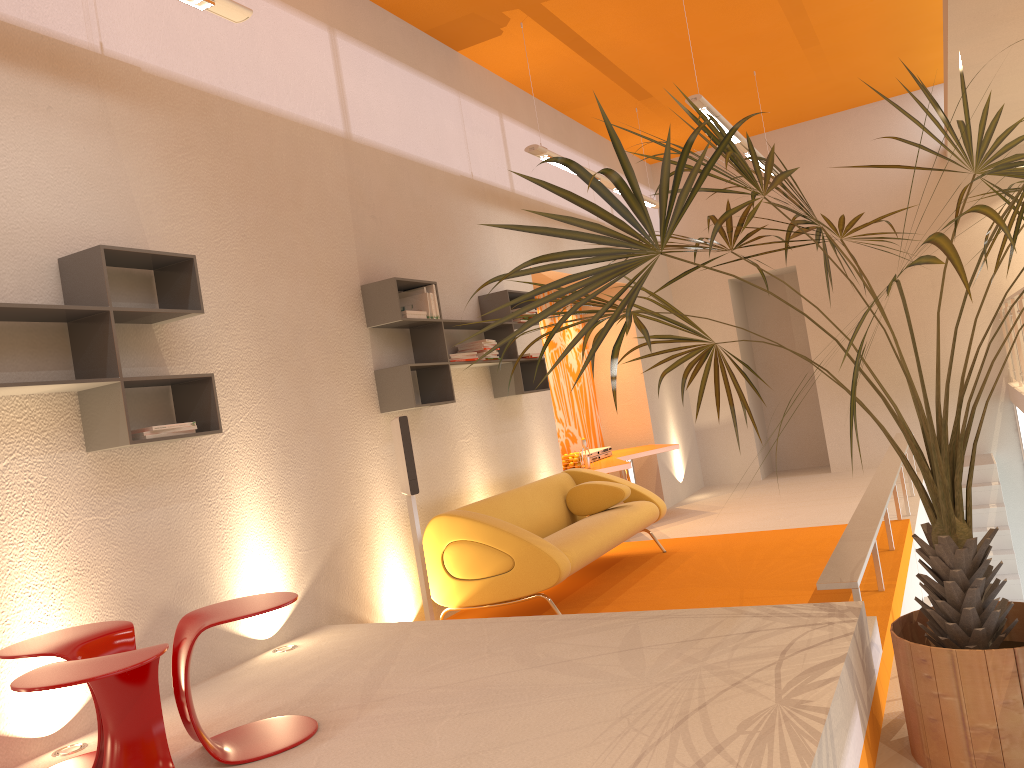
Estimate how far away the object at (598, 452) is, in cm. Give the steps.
Edge pixels: (581, 454), (612, 450)
Physical span ≈ 31.4 cm
Span in the image = sqrt((612 - 581)^2 + (454 - 450)^2) = 31 px
Focal length ≈ 890 px
Depth = focal length * physical span / span in the image = 890 * 31.4 / 31 = 901.5 cm
